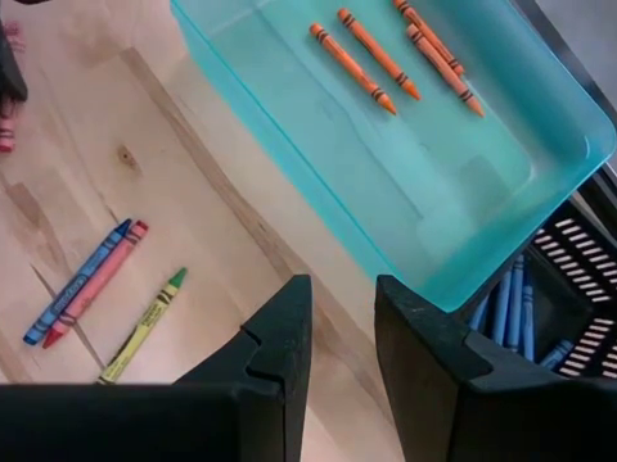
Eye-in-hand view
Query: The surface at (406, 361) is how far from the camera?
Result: 8.2 cm
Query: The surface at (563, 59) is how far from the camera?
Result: 143.4 cm
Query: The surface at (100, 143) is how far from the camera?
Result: 27.7 cm
